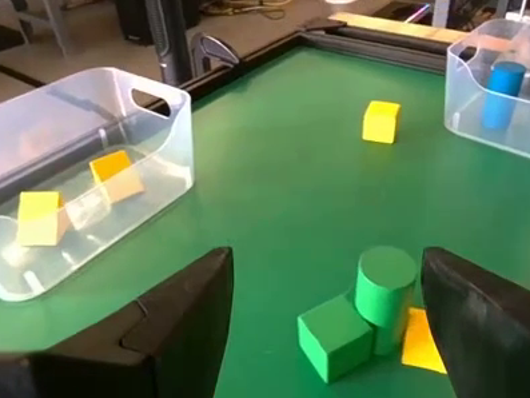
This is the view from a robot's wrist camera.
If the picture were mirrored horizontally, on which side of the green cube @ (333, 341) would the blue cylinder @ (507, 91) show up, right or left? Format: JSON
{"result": "left"}
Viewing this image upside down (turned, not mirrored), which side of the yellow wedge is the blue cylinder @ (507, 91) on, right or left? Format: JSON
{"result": "left"}
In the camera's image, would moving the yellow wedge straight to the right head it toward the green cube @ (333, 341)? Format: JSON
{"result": "no"}
